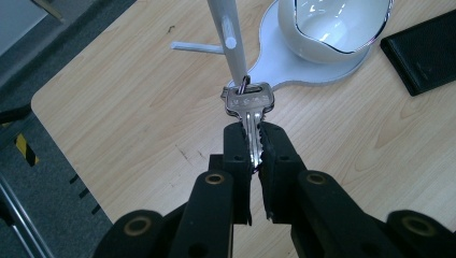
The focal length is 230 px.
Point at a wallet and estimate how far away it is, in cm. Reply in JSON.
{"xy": [418, 48], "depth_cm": 32.3}
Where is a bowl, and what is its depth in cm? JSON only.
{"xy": [331, 29], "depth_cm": 34.8}
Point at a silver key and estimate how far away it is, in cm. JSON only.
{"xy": [247, 105], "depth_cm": 13.0}
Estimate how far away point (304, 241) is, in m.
0.070
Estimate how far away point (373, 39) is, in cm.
27.9
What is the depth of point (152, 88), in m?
0.387
